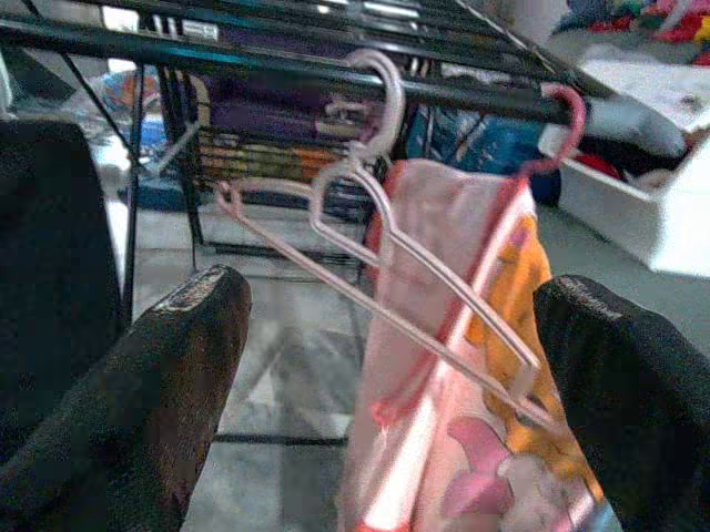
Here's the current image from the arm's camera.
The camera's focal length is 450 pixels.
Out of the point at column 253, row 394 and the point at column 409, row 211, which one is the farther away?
The point at column 253, row 394.
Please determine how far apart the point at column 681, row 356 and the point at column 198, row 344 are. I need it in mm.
73 mm.
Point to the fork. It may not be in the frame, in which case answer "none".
none
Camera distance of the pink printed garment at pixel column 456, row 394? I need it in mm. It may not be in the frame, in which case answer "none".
377 mm.
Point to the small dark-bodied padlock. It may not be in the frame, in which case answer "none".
none
